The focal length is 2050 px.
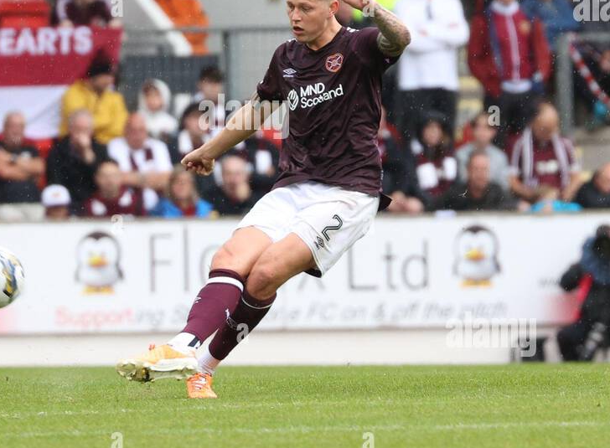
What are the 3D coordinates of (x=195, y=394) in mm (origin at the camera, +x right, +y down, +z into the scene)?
(-554, 865, 10382)

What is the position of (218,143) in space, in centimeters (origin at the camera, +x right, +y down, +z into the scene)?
(-46, -43, 1087)

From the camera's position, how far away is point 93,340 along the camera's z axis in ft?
57.3

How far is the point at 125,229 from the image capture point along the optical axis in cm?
1763

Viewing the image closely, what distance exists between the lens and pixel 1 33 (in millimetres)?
19932

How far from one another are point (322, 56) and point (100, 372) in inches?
176

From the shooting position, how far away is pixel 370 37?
415 inches

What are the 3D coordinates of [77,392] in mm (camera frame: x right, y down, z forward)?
(-1265, 937, 11388)

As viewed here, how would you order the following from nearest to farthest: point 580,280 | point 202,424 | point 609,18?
point 202,424, point 580,280, point 609,18

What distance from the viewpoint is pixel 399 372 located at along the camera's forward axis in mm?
14138

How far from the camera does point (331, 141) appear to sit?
35.0 feet

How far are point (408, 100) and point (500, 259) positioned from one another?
7.98 ft

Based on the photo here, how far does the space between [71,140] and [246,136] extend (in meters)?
8.11

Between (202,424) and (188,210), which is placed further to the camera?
(188,210)

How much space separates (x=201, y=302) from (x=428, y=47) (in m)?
9.57

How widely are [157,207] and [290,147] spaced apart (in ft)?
25.7

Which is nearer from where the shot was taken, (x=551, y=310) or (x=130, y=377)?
(x=130, y=377)

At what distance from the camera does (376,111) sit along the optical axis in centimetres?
1070

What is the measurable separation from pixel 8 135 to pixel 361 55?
8884 millimetres

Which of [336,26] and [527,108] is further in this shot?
[527,108]

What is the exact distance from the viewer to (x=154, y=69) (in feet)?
66.7

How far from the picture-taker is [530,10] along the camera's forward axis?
20.5 meters

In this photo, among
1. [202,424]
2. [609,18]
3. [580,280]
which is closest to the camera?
[202,424]
